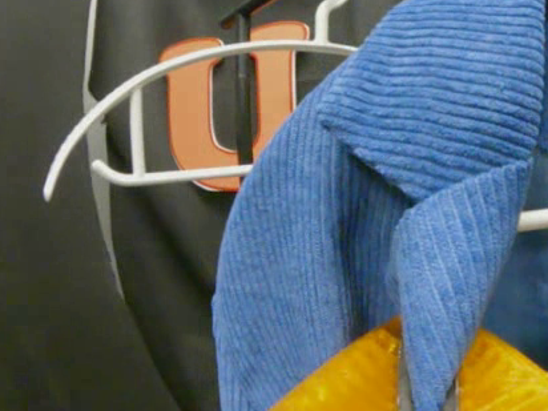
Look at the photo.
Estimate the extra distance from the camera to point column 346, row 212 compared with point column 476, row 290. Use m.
0.03 m

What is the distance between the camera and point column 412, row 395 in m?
0.09 m

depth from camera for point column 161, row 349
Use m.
0.87 m

